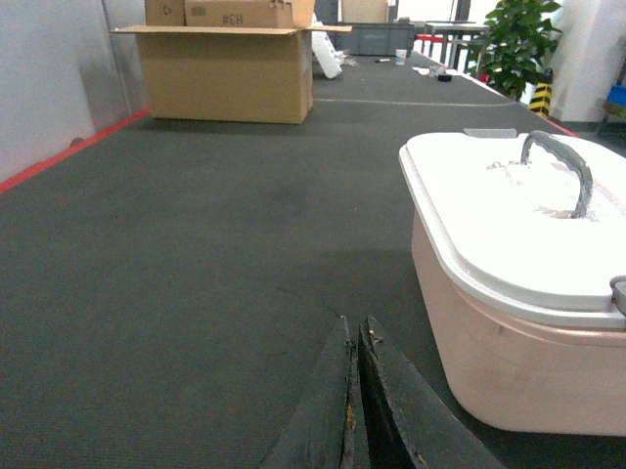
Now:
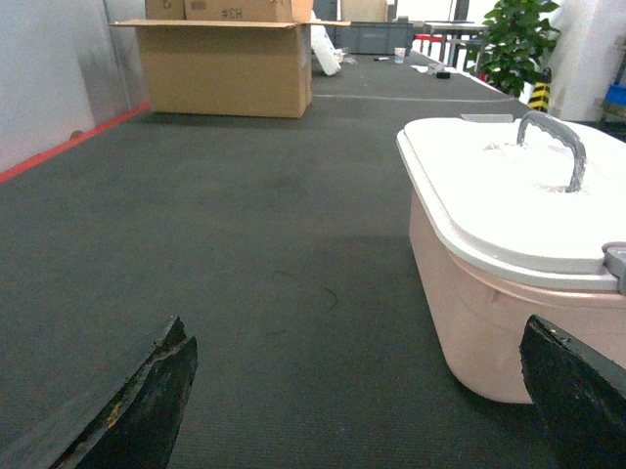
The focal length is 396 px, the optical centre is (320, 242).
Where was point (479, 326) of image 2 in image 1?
[483, 356]
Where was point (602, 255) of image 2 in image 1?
[610, 291]
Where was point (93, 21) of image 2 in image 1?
[93, 27]
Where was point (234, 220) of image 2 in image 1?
[234, 233]
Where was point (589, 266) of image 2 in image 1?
[596, 303]
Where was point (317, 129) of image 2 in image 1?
[318, 135]
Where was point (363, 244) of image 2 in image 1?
[364, 259]
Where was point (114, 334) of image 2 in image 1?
[114, 356]
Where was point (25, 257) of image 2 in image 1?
[24, 273]
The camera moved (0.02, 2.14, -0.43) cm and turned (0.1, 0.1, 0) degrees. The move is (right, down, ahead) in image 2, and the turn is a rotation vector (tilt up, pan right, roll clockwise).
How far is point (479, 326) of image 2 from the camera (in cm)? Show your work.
In image 1: (483, 356)
Lens distortion: small
Without the rotation = (483, 356) rotated by (-0.1, -0.1, 0) degrees = (482, 357)
Parallax in y = 357 - 326 = 31 px
Pixels from centre = 357 - 242 = 115 px
Depth = (focal length * move down - pixels from centre * move ahead) / parallax = (396 * 2.14 - 115 * (-0.43)) / 31 = (847.44 - (-49.45)) / 31 = 896.89 / 31 = 28.9 cm
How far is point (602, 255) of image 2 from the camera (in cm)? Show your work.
In image 1: (610, 291)
Lens distortion: small
Without the rotation = (610, 291) rotated by (-0.1, -0.1, 0) degrees = (609, 292)
Parallax in y = 292 - 255 = 37 px
Pixels from centre = 292 - 242 = 50 px
Depth = (focal length * move down - pixels from centre * move ahead) / parallax = (396 * 2.14 - 50 * (-0.43)) / 37 = (847.44 - (-21.5)) / 37 = 868.94 / 37 = 23.5 cm
